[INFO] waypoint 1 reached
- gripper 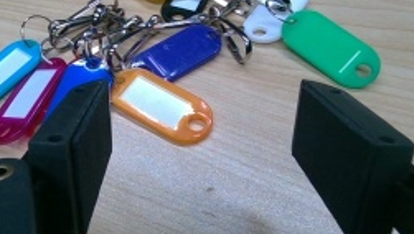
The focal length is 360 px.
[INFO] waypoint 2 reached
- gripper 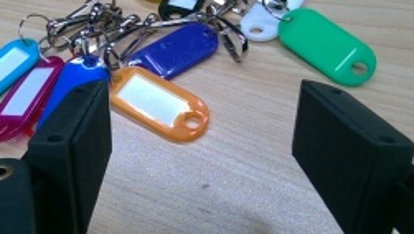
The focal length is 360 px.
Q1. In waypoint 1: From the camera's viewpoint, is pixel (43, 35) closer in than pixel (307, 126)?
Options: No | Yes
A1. No

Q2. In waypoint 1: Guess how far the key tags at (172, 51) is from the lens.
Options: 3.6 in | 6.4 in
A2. 6.4 in

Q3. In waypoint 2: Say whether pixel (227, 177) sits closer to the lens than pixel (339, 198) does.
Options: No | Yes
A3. No

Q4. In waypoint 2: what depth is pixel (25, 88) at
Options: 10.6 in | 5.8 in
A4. 5.8 in

